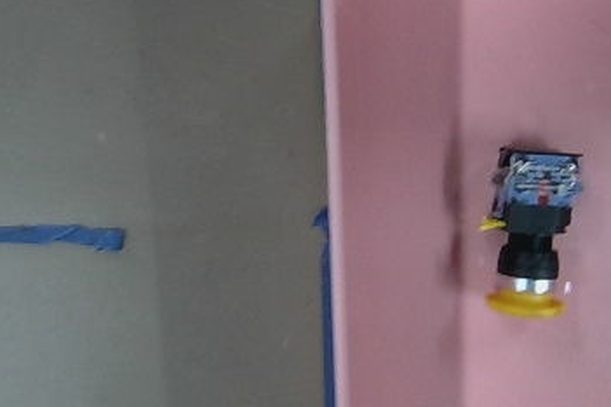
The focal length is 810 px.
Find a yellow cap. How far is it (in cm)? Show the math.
Position in the image: (537, 306)
Edge pixels: (487, 301), (564, 308)
Span in pixels = sqrt((564 - 487)^2 + (308 - 301)^2) = 77 px
True span: about 3.4 cm
Depth = focal length * true span / span in pixels = 810 * 3.4 / 77 = 35.8 cm
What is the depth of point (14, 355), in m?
0.409
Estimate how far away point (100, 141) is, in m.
0.389
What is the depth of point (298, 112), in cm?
38.6
